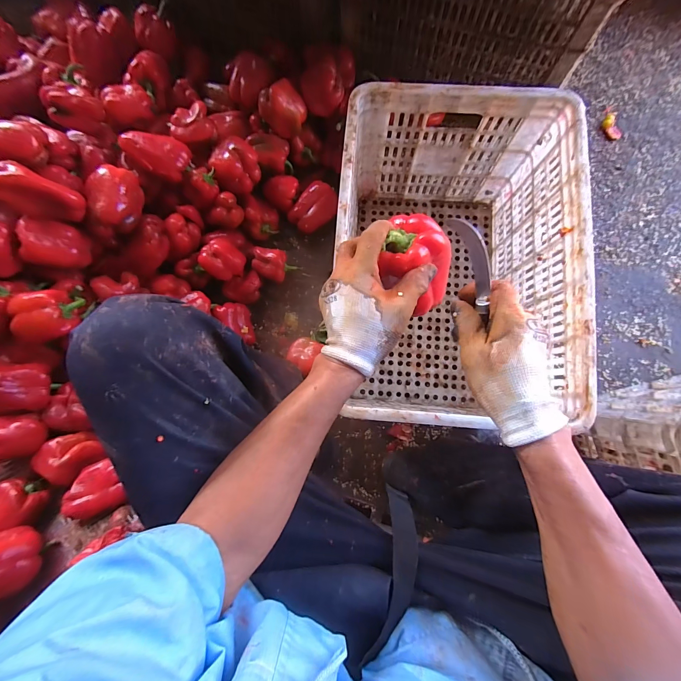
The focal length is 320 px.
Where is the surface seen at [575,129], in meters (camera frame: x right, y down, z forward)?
(0.345, -0.310, 0.476)

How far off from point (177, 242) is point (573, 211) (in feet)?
2.295

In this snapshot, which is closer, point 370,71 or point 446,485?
point 446,485

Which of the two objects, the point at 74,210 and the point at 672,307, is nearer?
the point at 74,210

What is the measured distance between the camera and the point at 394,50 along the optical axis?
692mm

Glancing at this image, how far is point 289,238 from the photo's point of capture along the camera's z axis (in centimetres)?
75.7

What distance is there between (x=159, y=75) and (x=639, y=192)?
107.1 cm

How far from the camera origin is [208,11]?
77.1 centimetres

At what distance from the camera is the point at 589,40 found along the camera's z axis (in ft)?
1.857

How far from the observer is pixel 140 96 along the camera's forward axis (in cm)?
66.8

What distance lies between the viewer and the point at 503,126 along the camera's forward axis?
54.0cm

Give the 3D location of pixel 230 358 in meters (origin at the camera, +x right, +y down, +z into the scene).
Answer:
(-0.115, 0.018, 0.337)

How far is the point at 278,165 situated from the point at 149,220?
293mm

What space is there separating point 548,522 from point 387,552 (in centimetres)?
16.0

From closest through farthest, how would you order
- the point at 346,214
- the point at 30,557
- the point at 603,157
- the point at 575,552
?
1. the point at 575,552
2. the point at 346,214
3. the point at 30,557
4. the point at 603,157

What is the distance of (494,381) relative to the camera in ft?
0.961

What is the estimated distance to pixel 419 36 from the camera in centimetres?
65.2

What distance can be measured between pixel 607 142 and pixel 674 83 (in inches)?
7.87

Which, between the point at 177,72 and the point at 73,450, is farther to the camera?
the point at 177,72

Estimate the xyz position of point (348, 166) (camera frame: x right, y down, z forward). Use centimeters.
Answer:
(1.2, -25.6, 47.7)

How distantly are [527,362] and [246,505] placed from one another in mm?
494

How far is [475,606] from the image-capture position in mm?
326

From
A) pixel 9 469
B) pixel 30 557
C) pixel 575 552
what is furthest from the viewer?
pixel 9 469
